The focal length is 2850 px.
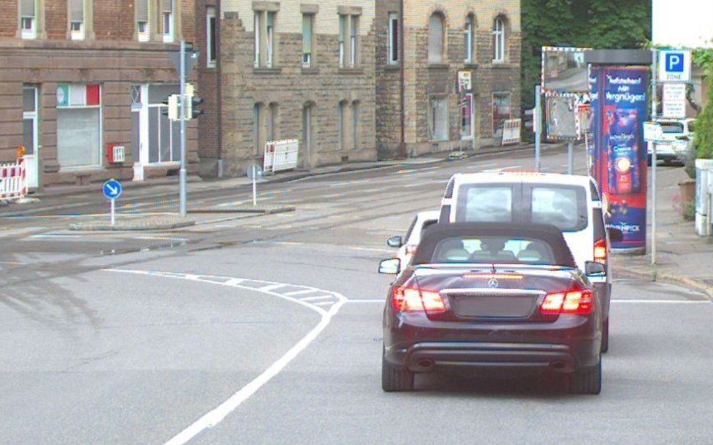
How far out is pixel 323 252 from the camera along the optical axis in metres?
57.9

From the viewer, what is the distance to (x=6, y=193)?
7793 centimetres

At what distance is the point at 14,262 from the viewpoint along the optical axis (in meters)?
55.6

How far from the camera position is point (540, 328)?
2244 cm

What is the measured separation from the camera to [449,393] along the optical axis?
23080mm

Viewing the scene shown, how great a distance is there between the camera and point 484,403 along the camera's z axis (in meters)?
22.2

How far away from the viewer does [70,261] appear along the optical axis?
55324mm

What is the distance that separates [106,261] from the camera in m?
55.4

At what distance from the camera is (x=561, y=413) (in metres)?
21.5
